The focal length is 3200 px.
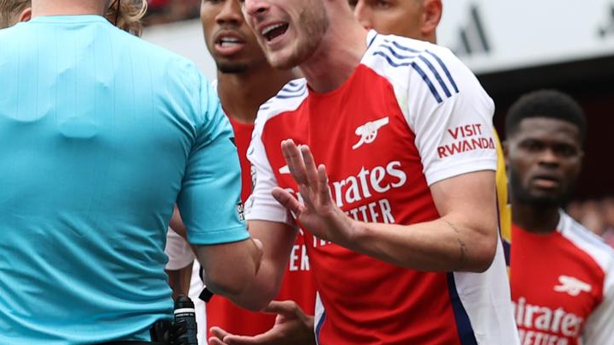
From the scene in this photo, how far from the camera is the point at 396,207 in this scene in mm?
8776

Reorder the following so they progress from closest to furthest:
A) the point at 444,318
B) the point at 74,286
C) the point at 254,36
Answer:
the point at 74,286
the point at 444,318
the point at 254,36

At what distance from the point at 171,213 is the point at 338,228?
685 mm

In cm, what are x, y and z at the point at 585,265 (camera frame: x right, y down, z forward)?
(107, 36, 1238)

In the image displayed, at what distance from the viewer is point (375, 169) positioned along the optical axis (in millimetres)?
8804

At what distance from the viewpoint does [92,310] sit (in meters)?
7.28

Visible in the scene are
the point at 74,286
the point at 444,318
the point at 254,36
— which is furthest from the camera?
the point at 254,36

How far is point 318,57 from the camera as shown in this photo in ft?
30.1

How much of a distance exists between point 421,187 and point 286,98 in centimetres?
108

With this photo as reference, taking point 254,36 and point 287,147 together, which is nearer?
point 287,147

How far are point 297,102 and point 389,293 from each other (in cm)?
92

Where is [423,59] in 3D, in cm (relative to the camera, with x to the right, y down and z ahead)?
(32, -31, 880)

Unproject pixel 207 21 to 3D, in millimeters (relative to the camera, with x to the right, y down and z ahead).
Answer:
(-349, -531, 11262)

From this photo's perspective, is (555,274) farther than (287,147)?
Yes

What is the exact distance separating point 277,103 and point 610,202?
20.3 meters

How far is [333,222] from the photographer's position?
8.14 m

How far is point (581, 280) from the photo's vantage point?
483 inches

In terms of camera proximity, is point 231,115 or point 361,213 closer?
point 361,213

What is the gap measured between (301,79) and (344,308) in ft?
3.30

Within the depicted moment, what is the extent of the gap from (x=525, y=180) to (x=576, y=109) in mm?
596

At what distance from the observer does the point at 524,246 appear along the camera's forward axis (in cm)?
1256

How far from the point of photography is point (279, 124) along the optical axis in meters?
9.61

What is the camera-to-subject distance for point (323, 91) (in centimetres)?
927
